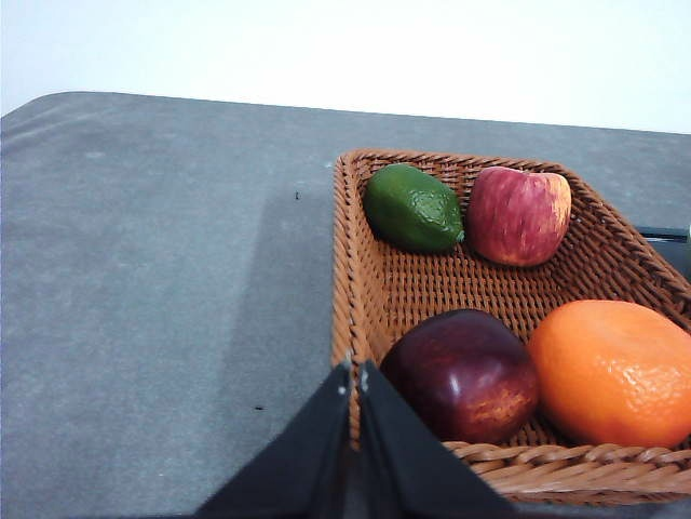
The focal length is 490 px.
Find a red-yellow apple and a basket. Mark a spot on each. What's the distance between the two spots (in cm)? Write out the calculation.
Red-yellow apple: pixel (519, 210), depth ≈ 32.8 cm
Basket: pixel (387, 289), depth ≈ 33.4 cm
Gap in the image plane ≈ 10.3 cm
Depth gap = 33.4 − 32.8 = 0.6 cm
Straight-line distance = √(gap in the image plane² + depth gap²) = √(10.3² + 0.6²) = 10.3 cm
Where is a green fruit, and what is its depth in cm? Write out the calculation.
Location: (411, 210)
Edges: (367, 186), (462, 237)
Span in the image = √((462 − 367)² + (237 − 186)²) = 108 px
Real span ≈ 8.0 cm
Depth = focal length × real span / span in the image = 490 × 8.0 / 108 = 36.3 cm
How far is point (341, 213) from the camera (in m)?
0.308
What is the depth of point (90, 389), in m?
0.258
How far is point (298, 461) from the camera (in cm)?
8.1
